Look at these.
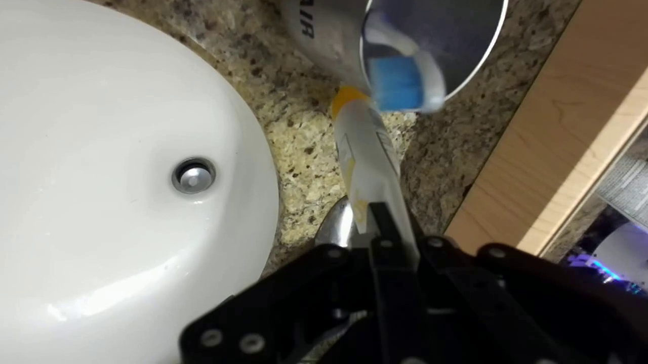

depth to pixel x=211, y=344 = 8cm
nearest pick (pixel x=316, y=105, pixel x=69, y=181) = pixel x=316, y=105
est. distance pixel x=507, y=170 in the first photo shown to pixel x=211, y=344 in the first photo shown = 25cm
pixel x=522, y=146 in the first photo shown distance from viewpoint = 26cm
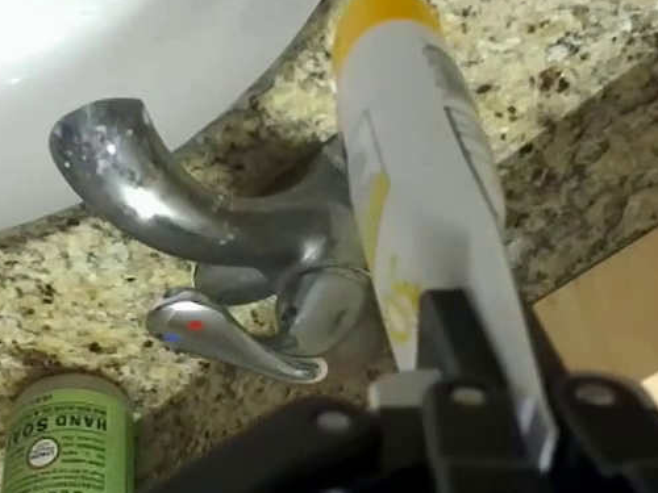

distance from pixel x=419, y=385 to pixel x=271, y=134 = 29cm
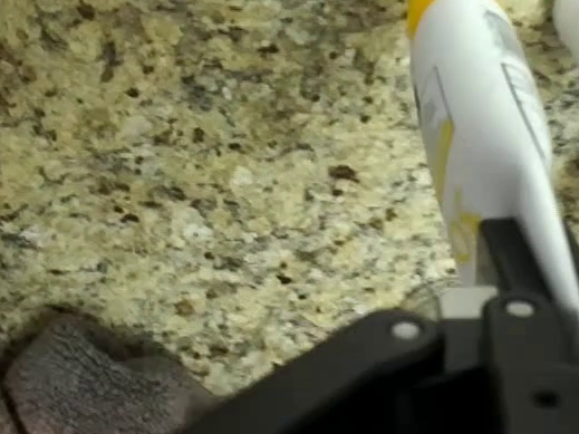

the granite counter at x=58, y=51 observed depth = 31cm
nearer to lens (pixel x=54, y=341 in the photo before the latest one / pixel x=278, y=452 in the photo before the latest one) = pixel x=278, y=452 in the photo before the latest one
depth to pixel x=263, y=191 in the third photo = 36cm
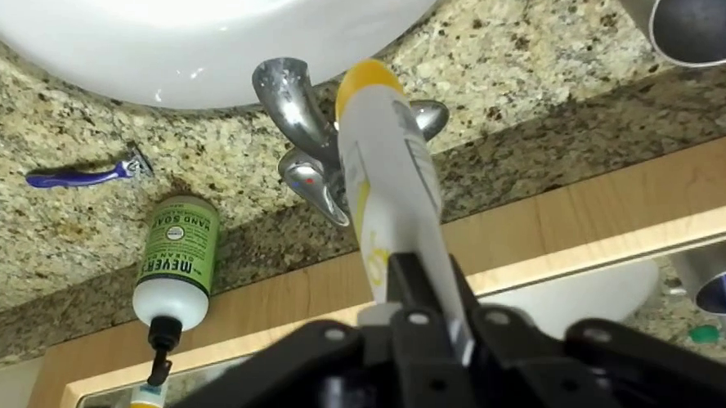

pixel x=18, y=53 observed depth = 47cm
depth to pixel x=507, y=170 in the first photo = 27cm
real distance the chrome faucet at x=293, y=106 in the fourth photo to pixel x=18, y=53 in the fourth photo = 25cm
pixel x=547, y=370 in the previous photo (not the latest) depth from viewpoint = 10cm
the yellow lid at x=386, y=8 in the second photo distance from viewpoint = 22cm
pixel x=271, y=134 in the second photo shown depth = 42cm
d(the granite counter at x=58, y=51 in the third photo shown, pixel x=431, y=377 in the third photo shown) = 23cm
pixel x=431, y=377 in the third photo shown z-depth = 12cm
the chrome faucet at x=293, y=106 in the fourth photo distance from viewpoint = 41cm
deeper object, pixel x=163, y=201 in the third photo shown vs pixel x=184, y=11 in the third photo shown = pixel x=163, y=201 in the third photo shown
